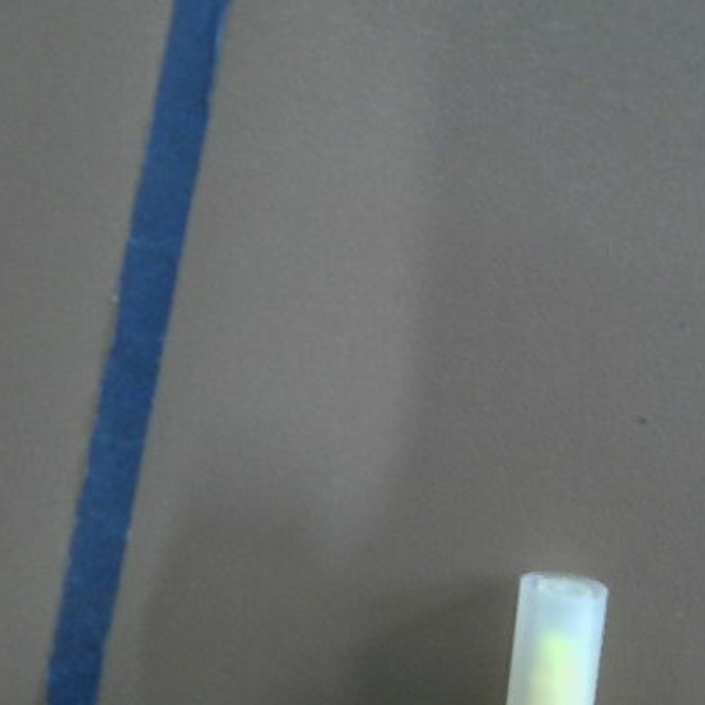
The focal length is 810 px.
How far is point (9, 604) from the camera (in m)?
0.150
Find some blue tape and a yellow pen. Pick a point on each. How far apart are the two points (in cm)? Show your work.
Blue tape: at (169, 176), depth ~ 14.6 cm
Yellow pen: at (558, 623), depth ~ 14.2 cm
Difference in the image plane ~ 10.6 cm
Depth difference = 14.6 - 14.2 = 0.4 cm
Distance = sqrt(difference in the image plane**2 + depth difference**2) = sqrt(10.6**2 + 0.4**2) = 10.6 cm
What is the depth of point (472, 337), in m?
0.149
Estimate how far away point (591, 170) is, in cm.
14.7
